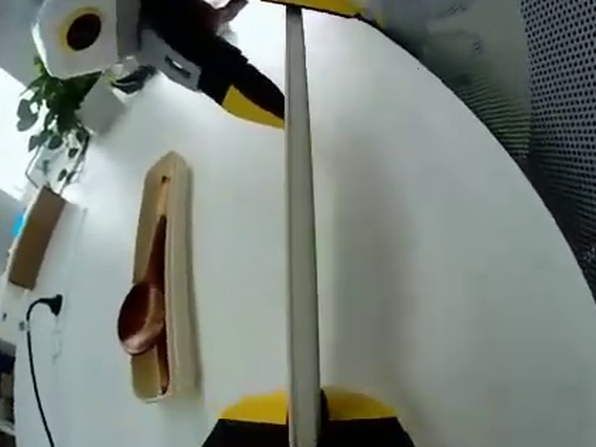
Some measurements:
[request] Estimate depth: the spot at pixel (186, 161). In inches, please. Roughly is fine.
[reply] 12
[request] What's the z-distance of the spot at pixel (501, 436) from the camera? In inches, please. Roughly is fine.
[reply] 3
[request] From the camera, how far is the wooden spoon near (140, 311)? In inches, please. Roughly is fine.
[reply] 8
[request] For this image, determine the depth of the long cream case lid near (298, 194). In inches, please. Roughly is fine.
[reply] 3
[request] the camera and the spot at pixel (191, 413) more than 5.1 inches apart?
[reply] yes
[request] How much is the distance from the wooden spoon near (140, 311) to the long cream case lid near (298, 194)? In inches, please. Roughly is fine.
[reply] 7
